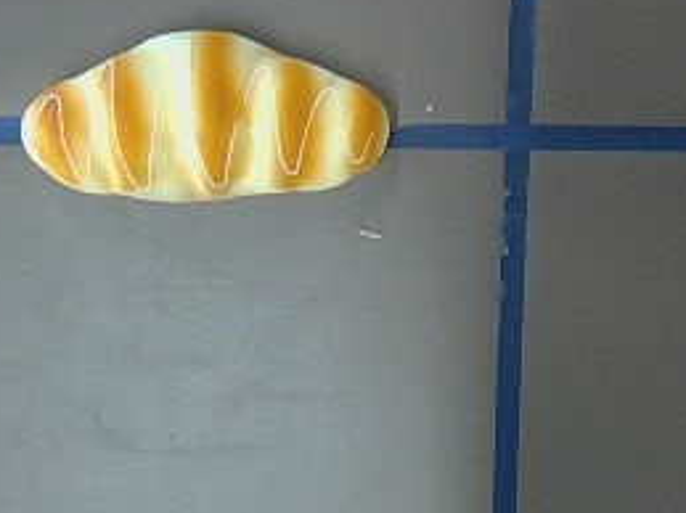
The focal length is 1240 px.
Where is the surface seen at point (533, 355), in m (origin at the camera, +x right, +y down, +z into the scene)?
(0.076, 0.040, 0.490)

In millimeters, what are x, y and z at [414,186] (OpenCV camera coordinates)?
(28, -27, 483)

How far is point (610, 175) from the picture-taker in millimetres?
478

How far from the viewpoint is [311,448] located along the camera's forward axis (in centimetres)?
50.0

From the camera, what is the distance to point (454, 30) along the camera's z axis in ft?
1.555

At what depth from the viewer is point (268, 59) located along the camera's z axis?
0.465m

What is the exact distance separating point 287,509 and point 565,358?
129mm

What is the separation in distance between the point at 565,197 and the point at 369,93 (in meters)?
0.086

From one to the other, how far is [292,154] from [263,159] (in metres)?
0.011

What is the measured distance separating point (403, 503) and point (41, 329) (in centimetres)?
16.2

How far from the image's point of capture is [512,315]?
1.601 feet

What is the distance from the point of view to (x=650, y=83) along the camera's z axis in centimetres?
47.3

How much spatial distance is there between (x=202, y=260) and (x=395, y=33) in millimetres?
115

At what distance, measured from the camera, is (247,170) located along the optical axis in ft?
1.517

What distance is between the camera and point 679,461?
493 mm

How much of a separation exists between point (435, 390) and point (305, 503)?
7.2 cm

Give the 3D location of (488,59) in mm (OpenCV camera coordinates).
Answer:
(55, -74, 475)

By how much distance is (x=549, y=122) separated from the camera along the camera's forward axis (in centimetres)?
47.7
